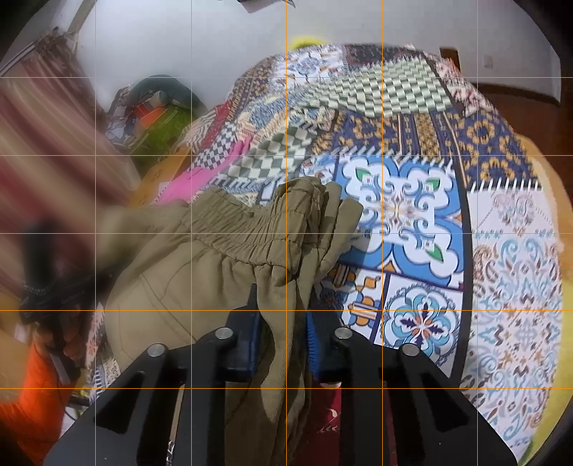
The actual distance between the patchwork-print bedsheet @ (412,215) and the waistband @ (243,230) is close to 6 inches.
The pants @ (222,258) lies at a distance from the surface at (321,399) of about 4 inches.
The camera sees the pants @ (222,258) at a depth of 6 inches.
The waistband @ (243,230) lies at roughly 6 inches from the camera.
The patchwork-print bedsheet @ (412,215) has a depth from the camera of 7 inches.
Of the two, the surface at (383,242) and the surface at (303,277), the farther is the surface at (383,242).
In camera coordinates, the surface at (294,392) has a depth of 3 inches.
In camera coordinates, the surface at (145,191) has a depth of 30 inches.
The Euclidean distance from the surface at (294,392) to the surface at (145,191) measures 35 inches.
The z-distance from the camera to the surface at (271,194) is 10 inches.
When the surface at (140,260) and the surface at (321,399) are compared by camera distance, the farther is the surface at (140,260).
